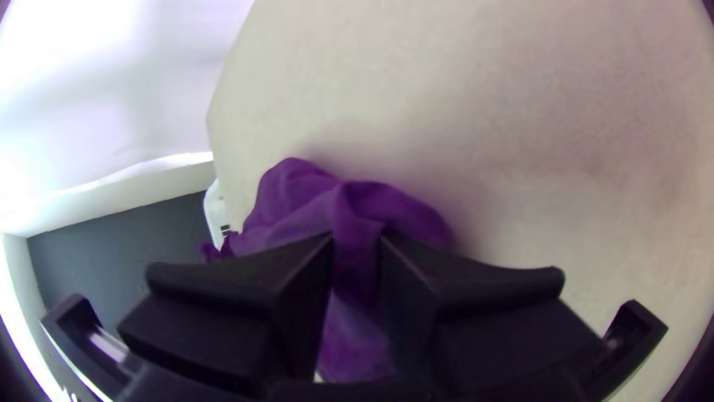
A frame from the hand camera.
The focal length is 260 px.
closer one? the spot at column 492, row 313 / the spot at column 431, row 221
Answer: The closer one is the spot at column 492, row 313.
closer one? the spot at column 206, row 85 / the spot at column 284, row 101
Answer: The closer one is the spot at column 284, row 101.
closer one? the spot at column 178, row 246 / the spot at column 577, row 158
Answer: The closer one is the spot at column 577, row 158.
